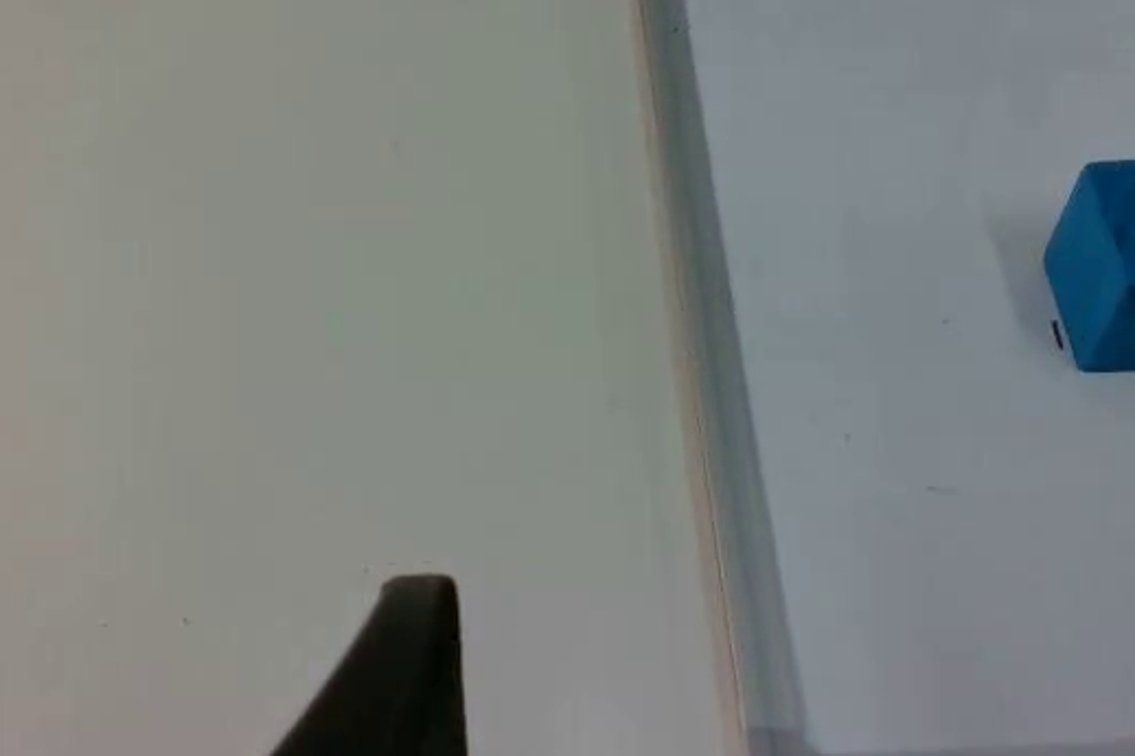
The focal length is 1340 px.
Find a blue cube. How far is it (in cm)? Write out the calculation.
Position in the image: (1114, 259)
Endpoints: (1115, 163), (1115, 371)
Size in pixels = 371 - 163 = 208 px
Real size ≈ 6.8 cm
Distance = focal length × real size / size in pixels = 1340 × 6.8 / 208 = 43.8 cm
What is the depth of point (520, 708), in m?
0.39
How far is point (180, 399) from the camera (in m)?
0.45
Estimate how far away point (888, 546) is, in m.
0.41
